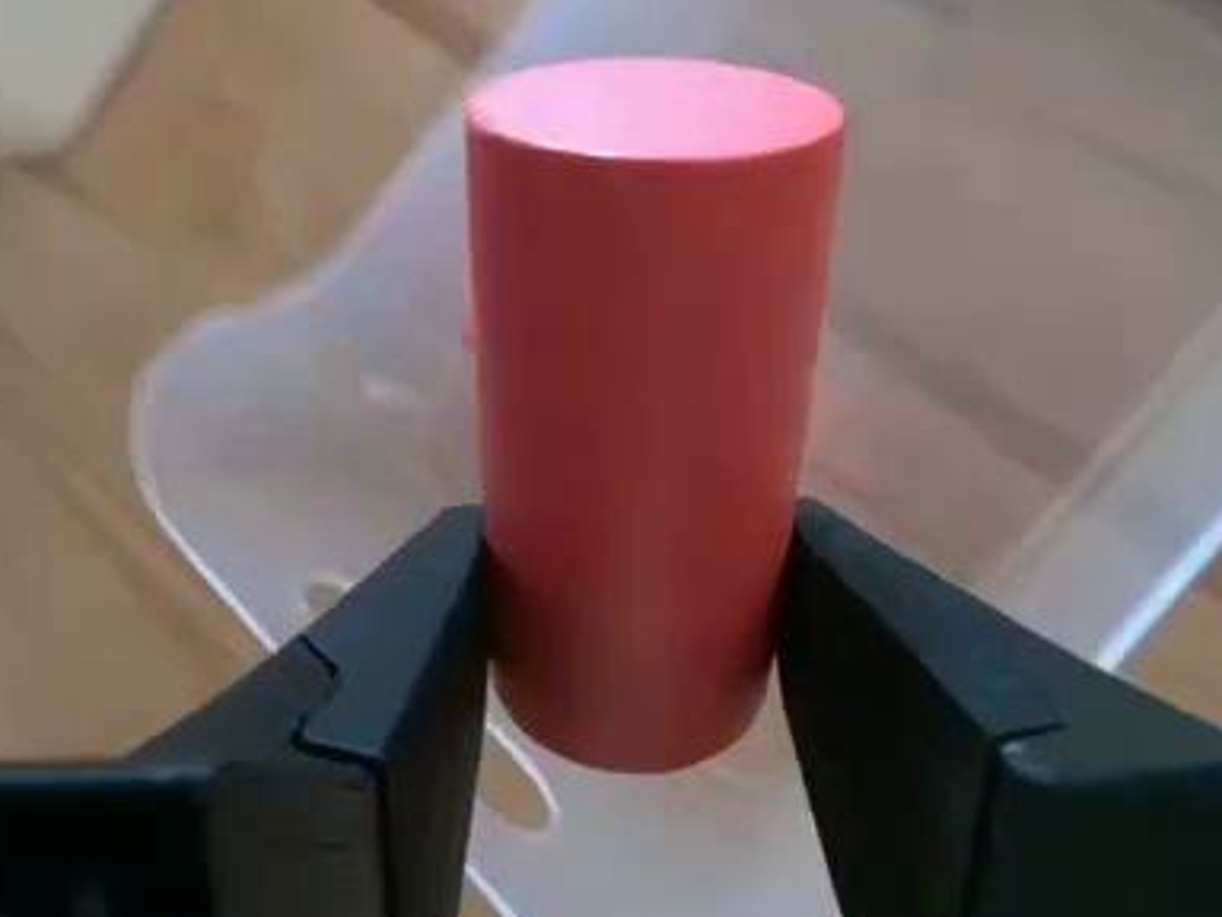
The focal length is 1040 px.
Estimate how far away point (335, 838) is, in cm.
5.4
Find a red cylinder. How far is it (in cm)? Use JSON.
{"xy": [650, 160], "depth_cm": 7.1}
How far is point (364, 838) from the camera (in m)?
0.06
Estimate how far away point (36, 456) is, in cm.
28.9
